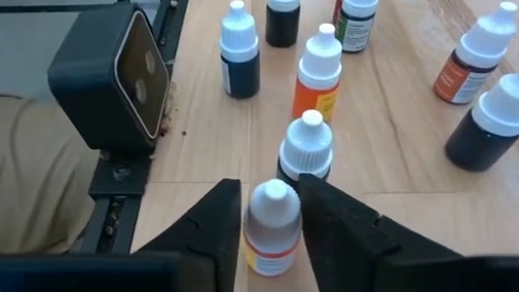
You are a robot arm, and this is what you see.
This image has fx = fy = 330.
gripper opening for the white-capped bottle located at (477, 56) (centimetres): 2
straight-line distance the orange label located at (310, 100) to the dark bottle located at (493, 125) (centimetres): 7
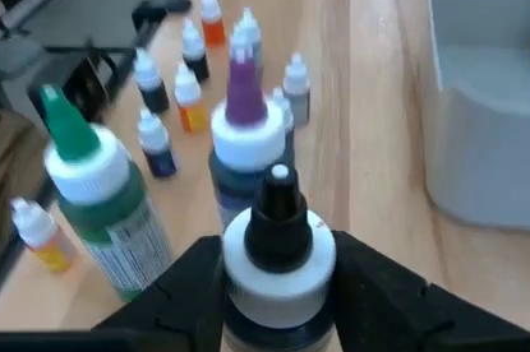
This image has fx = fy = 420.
straight-line distance the white cap located at (33, 221) to the bottle located at (104, 202) (centimetres): 7
